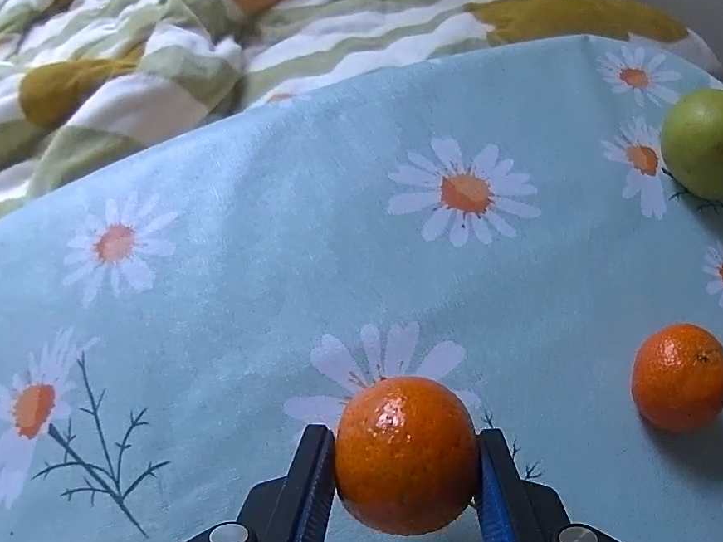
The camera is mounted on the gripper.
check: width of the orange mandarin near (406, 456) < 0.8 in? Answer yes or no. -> no
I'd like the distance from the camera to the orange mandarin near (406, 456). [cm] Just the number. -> 10.2
